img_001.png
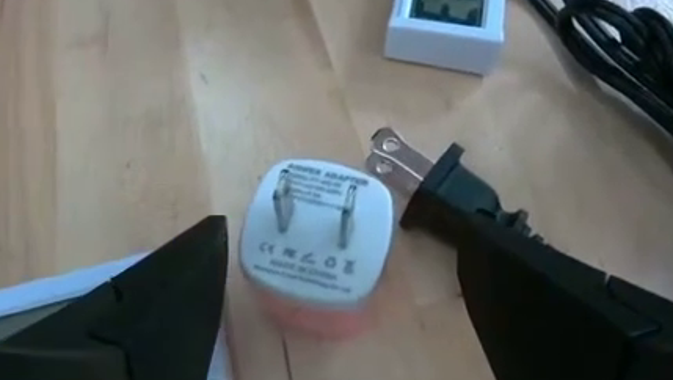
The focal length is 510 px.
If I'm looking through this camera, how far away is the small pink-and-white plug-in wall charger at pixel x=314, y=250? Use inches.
4.1 in
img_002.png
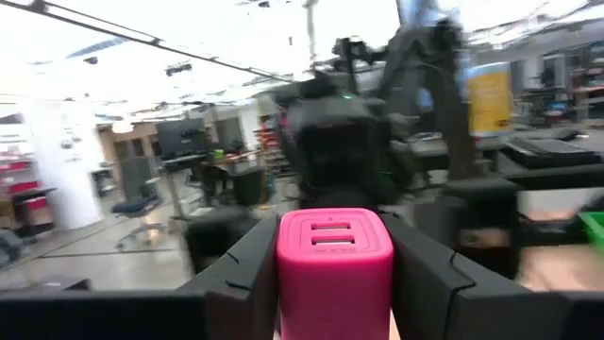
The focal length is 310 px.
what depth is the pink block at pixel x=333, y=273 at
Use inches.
2.8 in
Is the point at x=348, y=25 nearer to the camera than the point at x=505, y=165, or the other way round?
the point at x=505, y=165
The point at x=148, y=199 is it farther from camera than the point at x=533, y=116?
no
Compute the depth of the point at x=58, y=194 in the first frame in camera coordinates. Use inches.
5.8 in
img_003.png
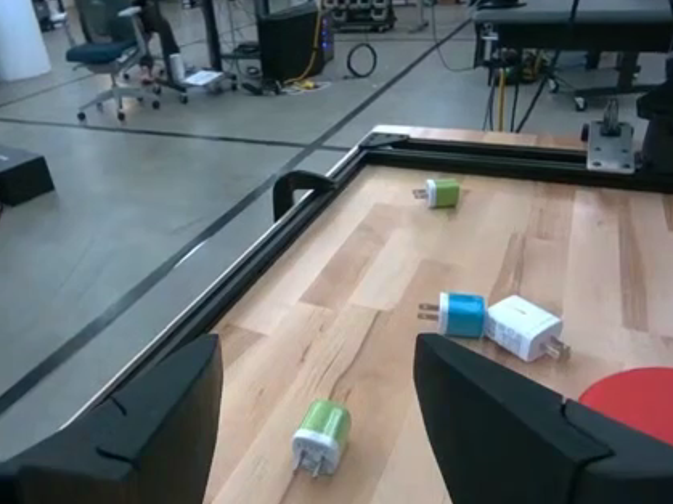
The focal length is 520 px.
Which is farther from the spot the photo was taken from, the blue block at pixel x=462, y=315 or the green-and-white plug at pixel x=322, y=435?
the blue block
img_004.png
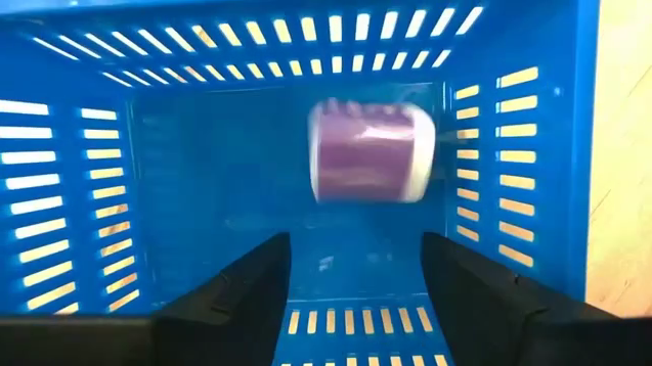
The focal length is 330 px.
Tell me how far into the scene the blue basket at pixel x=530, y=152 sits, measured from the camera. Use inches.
3.4 in
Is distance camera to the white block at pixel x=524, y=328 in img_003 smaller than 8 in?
no
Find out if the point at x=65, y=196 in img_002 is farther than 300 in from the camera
no
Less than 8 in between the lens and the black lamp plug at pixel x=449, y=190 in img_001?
yes
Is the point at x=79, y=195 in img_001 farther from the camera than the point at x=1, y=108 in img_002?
no
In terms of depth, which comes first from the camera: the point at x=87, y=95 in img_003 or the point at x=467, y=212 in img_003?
the point at x=467, y=212 in img_003
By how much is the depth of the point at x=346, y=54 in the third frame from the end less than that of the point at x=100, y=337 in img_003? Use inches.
28.9 in
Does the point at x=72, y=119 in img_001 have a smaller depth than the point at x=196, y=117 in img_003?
yes
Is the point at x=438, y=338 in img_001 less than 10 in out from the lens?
yes
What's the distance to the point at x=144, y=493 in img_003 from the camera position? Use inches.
2.3 in
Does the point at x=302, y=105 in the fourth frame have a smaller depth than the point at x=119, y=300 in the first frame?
no
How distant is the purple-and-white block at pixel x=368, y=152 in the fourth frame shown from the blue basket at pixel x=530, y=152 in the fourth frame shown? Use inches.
1.7 in
